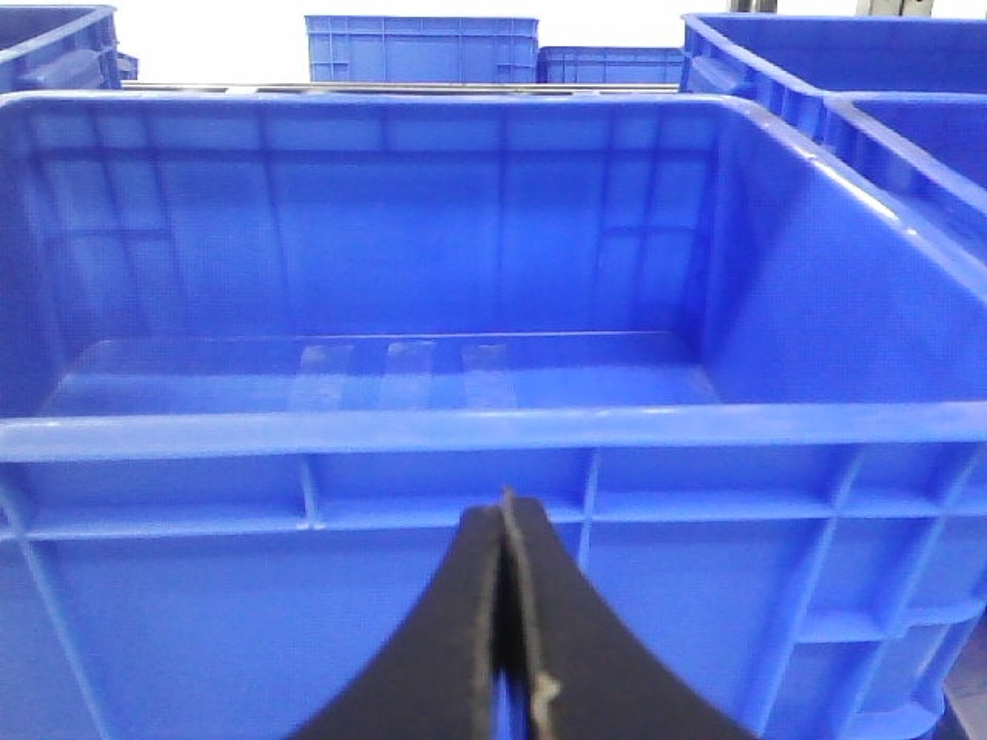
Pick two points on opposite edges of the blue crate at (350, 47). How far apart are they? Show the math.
Actual size ≈ 42.4 cm
Opposite edges: (308, 48), (537, 50)
Apparent size = √((537 − 308)² + (50 − 48)²) = 229 px
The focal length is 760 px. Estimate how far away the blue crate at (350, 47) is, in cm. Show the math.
Depth = focal length × actual size / apparent size = 760 × 42.4 / 229 = 140.7 cm
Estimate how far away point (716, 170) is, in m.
0.459
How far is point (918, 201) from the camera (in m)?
0.352
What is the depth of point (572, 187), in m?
0.468
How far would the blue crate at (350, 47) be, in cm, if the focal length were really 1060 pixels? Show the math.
Depth = focal length × actual size / apparent size = 1060 × 42.4 / 229 = 196.3 cm
